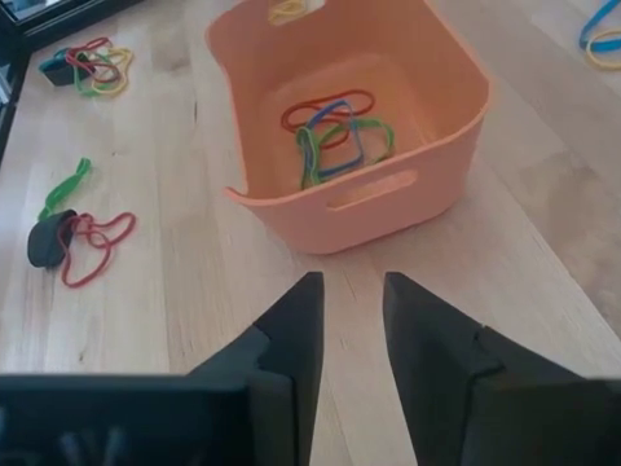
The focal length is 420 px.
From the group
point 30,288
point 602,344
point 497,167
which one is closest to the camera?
point 602,344

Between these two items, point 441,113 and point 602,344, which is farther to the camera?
point 441,113

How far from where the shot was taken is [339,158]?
30.5cm

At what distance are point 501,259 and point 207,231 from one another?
7.77 inches

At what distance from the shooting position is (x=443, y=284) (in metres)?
0.236

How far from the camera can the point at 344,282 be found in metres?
0.254

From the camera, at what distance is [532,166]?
26.1cm

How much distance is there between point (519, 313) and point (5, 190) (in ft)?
1.526

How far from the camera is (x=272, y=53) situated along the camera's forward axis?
0.339m

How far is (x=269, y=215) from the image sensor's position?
0.707ft

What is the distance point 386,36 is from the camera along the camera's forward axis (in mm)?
324

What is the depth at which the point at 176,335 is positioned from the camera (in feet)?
0.878

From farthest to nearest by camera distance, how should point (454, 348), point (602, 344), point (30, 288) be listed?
point (30, 288) → point (602, 344) → point (454, 348)

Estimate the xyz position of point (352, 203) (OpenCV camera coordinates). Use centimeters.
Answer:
(2.2, -1.5, 21.8)

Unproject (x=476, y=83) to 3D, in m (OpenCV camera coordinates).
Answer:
(0.081, -0.073, 0.205)

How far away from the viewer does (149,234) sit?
324mm

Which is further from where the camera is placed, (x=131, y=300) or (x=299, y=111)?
(x=299, y=111)

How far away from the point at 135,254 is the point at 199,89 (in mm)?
186

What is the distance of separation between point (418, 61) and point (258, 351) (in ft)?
0.903

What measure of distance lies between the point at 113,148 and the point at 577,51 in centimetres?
39.9

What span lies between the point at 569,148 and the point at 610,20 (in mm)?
130

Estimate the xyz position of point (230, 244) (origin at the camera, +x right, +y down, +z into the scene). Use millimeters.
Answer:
(-56, 8, 296)

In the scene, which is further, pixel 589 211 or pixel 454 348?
pixel 589 211
